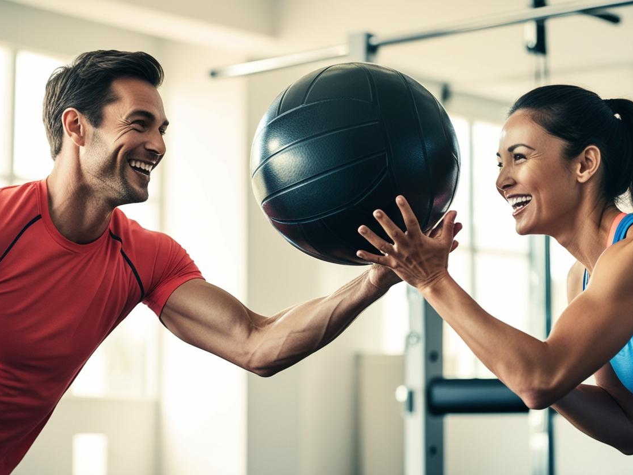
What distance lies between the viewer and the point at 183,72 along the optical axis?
5634 millimetres

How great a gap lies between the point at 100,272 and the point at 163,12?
9.29 feet

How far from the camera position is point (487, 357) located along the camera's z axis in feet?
5.48

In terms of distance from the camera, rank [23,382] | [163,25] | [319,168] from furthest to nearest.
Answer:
[163,25] > [23,382] > [319,168]

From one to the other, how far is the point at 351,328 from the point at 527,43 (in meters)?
2.50

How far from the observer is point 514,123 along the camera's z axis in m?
2.01

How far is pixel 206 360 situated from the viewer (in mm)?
5346

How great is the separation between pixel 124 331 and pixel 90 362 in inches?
12.3

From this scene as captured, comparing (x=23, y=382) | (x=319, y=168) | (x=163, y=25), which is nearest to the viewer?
(x=319, y=168)

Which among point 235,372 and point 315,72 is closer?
point 315,72

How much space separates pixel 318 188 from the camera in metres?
1.76

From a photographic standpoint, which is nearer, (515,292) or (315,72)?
(315,72)

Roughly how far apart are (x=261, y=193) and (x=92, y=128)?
0.61m

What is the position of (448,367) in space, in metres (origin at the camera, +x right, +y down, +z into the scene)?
(0.83, 0.81, 5.64)

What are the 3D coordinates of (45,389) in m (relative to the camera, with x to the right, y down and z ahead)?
(-0.65, 0.37, 2.17)

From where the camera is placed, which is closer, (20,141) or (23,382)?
(23,382)

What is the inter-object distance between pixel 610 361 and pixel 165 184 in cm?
406

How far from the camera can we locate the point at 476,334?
1.68 metres

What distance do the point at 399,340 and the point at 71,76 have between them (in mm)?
4050

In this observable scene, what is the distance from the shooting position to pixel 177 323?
91.3 inches

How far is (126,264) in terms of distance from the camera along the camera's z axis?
7.49 feet

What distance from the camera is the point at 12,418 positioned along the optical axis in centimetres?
215

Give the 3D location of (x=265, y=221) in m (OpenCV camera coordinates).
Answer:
(-0.31, -0.10, 5.40)
